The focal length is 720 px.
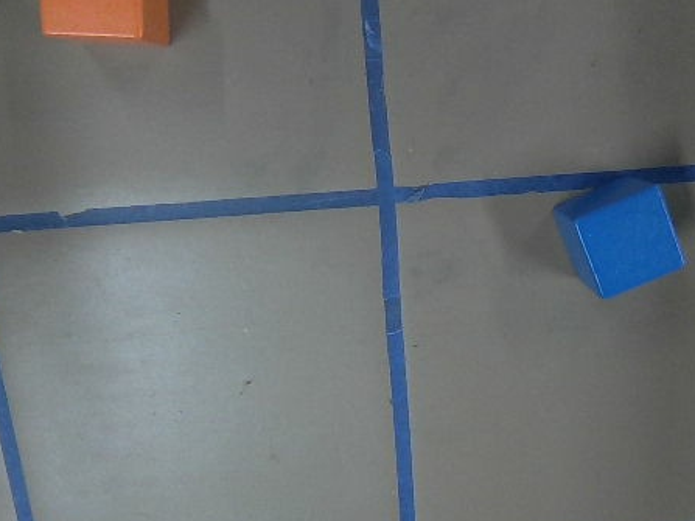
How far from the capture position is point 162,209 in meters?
0.434

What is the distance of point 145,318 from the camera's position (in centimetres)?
44.8

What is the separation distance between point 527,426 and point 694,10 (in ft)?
0.881

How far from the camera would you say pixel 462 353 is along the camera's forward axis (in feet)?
1.455

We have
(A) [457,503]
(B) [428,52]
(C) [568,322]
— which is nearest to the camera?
(B) [428,52]

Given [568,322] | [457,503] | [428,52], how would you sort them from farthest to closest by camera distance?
1. [457,503]
2. [568,322]
3. [428,52]

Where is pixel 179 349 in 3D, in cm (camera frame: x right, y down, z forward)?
(-10.2, 5.5, 45.1)

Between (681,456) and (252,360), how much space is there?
11.24 inches

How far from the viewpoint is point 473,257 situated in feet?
1.414

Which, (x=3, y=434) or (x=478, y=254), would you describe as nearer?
(x=478, y=254)

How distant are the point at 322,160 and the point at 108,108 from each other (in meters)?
0.124

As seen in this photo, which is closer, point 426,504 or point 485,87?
point 485,87

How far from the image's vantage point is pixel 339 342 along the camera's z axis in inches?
17.54

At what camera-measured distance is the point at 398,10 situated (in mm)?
405

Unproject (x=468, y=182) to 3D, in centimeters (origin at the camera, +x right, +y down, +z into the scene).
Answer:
(7.2, -4.6, 42.2)

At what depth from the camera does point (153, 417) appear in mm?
461

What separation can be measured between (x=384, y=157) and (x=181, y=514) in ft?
0.868

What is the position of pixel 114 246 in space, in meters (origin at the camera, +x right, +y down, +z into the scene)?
(-0.137, -0.008, 0.439)

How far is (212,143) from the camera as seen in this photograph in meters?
0.425

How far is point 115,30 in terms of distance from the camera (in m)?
0.367

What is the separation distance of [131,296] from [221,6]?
0.176 meters

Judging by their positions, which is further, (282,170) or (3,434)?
(3,434)

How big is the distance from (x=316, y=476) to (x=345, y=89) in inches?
9.58
